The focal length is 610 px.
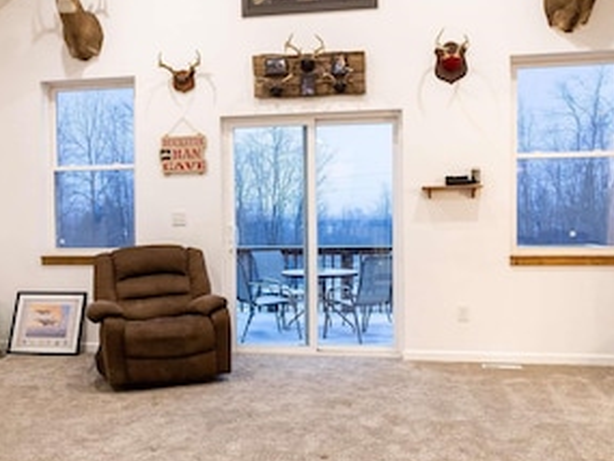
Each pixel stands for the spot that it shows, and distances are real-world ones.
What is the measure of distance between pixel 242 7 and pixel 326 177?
1.48m

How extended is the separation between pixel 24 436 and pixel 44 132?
296 centimetres

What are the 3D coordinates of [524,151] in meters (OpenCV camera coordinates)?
(1.60, -0.57, 4.71)

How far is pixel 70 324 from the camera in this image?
4.83m

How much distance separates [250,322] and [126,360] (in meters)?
1.77

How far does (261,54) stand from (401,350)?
2.52 m

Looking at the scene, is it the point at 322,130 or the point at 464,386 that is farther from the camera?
the point at 322,130

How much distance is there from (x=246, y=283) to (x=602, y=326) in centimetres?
268

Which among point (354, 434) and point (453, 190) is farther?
point (453, 190)

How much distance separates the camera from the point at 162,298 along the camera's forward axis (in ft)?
14.2

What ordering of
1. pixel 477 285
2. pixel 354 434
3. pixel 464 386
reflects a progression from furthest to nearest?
pixel 477 285 > pixel 464 386 > pixel 354 434

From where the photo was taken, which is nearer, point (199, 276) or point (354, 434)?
point (354, 434)

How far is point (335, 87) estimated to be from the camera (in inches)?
186

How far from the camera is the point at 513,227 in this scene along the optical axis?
4.63 metres

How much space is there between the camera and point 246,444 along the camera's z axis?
2.83 meters

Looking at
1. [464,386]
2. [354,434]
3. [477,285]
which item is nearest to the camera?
[354,434]

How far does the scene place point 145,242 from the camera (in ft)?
16.1

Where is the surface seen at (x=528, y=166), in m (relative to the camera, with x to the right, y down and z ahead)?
(1.64, -0.46, 4.72)

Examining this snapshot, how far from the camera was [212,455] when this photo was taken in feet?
8.82

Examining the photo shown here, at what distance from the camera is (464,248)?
4659 mm

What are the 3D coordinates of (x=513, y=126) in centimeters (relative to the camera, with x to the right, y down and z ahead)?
(151, -76, 467)

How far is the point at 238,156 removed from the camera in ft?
16.4

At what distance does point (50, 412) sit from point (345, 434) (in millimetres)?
1648
